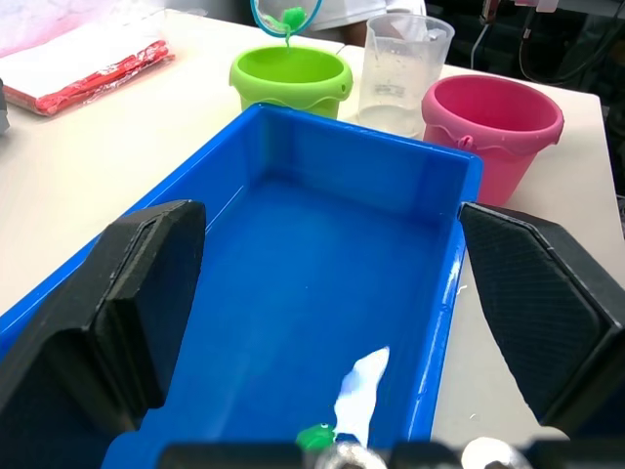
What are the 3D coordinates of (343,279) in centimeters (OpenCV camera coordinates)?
(2.3, 3.4, 27.8)

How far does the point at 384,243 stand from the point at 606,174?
0.284 m

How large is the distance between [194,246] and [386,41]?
1.232ft

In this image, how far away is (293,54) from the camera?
0.397 metres

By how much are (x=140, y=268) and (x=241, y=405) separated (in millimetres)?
179

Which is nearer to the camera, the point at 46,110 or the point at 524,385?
the point at 524,385

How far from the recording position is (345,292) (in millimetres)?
270

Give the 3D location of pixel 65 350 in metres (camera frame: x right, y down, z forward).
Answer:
(-0.035, 0.017, 0.054)

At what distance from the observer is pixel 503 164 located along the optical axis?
305mm

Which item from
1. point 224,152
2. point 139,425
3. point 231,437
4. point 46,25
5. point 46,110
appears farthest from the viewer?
point 46,25

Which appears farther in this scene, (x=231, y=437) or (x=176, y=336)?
(x=231, y=437)

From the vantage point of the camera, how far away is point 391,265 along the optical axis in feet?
0.960

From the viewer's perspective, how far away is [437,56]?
40.2 cm

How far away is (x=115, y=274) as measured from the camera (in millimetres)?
60

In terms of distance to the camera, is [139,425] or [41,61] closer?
[139,425]

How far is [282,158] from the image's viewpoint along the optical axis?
34.5 cm

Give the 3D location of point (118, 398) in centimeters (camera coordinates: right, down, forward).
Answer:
(-3.2, 2.7, 6.2)

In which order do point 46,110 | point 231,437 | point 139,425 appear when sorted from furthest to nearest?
point 46,110 > point 231,437 > point 139,425

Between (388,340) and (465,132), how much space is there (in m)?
0.167

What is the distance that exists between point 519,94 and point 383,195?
166 mm

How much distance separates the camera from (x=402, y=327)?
25.1 cm

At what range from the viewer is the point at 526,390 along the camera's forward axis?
0.071 meters

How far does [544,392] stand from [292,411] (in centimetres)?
17.0
